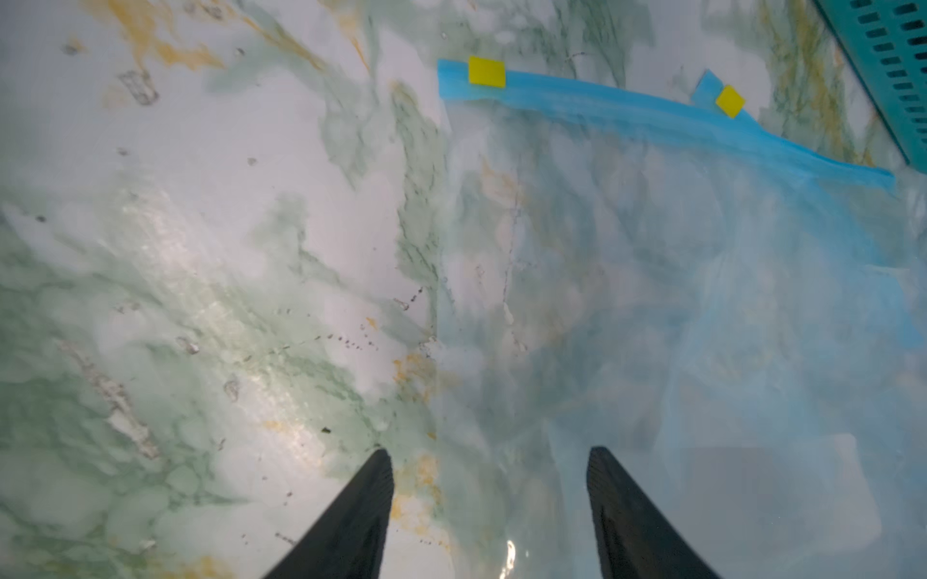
If the jaws kept going straight ahead, would they pass within 5 cm of the blue zipper strip at x=574, y=101? -> no
Report the distance the blue zipper strip at x=574, y=101 lies ahead of the fingertips along the gripper's heading. Reply in plain English. -> Something like 10.1 cm.
